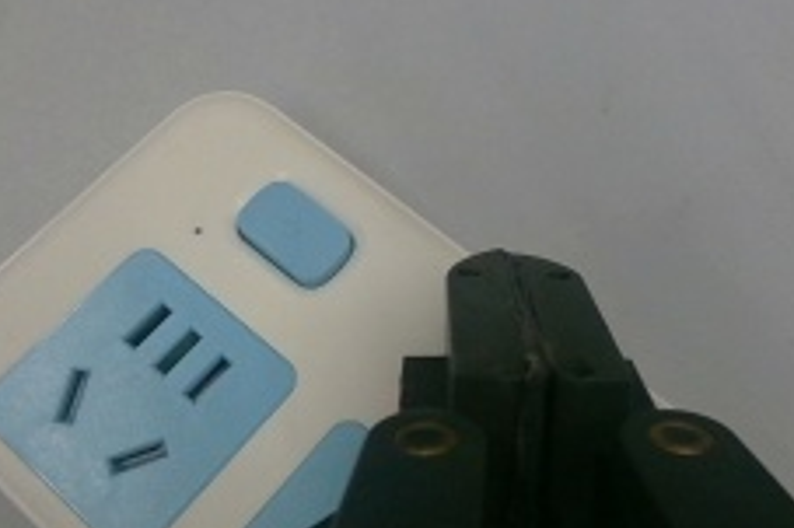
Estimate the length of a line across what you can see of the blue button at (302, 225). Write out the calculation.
Real size ~ 1.1 cm
Edges: (273, 260), (320, 204)
Size in pixels = sqrt((320 - 273)**2 + (260 - 204)**2) = 73 px
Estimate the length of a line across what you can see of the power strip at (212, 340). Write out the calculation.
Real size ~ 6.8 cm
Edges: (32, 515), (373, 184)
Size in pixels = sqrt((373 - 32)**2 + (515 - 184)**2) = 475 px
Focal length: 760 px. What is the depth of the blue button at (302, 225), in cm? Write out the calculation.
Distance from the camera = focal length * real size / size in pixels = 760 * 1.1 / 73 = 11.5 cm
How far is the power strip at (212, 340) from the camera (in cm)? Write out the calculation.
Distance from the camera = focal length * real size / size in pixels = 760 * 6.8 / 475 = 10.9 cm
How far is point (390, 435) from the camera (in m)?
0.071
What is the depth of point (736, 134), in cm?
15.9
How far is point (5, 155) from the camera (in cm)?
15.5
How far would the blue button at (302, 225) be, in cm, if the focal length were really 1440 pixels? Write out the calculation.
Distance from the camera = focal length * real size / size in pixels = 1440 * 1.1 / 73 = 21.7 cm
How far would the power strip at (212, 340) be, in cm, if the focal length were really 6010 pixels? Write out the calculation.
Distance from the camera = focal length * real size / size in pixels = 6010 * 6.8 / 475 = 86.0 cm
